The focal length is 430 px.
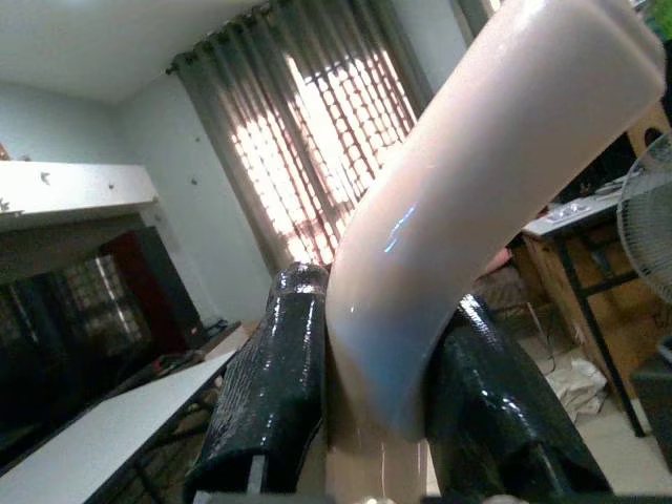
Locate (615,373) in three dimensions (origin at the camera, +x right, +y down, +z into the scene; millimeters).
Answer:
(754, 338, 1133)

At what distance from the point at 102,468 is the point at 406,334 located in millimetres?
1118

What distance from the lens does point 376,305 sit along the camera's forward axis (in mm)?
63

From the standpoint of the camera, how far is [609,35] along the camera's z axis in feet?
0.206

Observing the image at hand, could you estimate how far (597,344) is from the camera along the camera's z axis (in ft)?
3.673

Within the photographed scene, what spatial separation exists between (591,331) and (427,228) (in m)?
1.275

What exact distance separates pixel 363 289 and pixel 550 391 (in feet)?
0.098

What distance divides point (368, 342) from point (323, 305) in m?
0.013

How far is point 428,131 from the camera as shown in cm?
6.3

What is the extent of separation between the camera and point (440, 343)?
0.222 ft

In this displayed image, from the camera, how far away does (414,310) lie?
2.46 inches

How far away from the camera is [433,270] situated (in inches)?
2.39

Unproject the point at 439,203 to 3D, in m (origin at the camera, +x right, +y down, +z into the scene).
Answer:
(0.015, -0.006, 0.059)

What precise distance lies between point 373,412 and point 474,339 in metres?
0.020

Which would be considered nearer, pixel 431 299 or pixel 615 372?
pixel 431 299

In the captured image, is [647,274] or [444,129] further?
[647,274]

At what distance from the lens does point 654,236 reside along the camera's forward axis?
33.17 inches

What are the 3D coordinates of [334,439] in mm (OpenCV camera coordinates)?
(0, 34, 74)

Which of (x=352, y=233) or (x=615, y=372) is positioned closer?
(x=352, y=233)

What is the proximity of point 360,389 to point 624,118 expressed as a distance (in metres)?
0.061

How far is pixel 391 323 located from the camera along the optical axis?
0.063 meters
